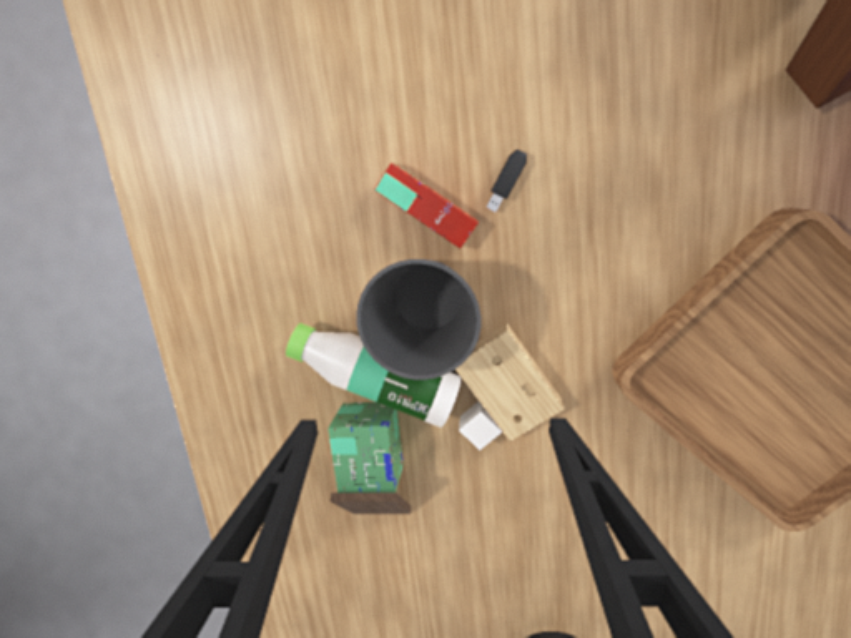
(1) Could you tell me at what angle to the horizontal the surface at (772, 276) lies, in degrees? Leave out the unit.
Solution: 0
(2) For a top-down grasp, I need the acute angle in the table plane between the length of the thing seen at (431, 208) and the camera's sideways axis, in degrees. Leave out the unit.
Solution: 34
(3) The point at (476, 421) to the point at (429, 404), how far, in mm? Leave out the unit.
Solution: 48
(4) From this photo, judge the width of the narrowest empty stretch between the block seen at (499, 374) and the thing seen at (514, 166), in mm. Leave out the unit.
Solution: 92
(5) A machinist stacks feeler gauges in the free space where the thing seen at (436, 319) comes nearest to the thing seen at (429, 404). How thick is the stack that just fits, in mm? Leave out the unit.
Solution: 14
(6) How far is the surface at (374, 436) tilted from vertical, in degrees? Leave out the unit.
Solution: 89
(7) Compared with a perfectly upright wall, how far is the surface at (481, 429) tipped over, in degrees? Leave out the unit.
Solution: 89
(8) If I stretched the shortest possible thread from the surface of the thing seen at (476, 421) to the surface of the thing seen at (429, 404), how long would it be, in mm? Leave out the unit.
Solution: 16
